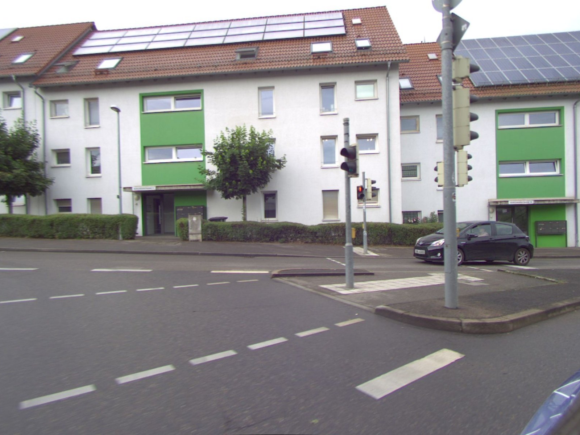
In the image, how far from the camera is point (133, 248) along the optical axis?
1395 centimetres

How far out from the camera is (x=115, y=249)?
1351cm

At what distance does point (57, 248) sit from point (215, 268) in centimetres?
798

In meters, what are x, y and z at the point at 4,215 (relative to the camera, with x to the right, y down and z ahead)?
(-13.41, -0.11, 16.41)

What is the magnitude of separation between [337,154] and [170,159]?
915 cm

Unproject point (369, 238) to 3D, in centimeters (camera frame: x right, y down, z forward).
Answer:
(407, 103, 1870)

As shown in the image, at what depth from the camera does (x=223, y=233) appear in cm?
1687

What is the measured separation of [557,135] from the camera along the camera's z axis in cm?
2092

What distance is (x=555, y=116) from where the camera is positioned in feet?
69.4

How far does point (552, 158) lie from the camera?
21.3 meters

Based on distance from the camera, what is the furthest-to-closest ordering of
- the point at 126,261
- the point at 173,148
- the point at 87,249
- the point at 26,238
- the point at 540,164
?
the point at 540,164 → the point at 173,148 → the point at 26,238 → the point at 87,249 → the point at 126,261

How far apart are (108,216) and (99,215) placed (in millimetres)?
518

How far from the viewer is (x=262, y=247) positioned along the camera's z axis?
1530 centimetres

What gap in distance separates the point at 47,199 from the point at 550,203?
94.1 ft

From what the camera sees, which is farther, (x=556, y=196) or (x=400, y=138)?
(x=556, y=196)

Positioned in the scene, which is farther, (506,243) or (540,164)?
(540,164)

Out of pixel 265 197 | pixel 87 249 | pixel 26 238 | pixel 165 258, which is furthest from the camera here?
pixel 265 197

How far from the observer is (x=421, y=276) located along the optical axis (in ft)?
28.3

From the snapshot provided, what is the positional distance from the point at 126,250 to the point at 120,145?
8689 mm

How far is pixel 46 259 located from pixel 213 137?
10.6 metres

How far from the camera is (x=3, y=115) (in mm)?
20233

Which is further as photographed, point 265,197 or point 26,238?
point 265,197

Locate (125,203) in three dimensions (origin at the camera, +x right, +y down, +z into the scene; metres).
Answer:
(-9.25, -0.74, 19.80)
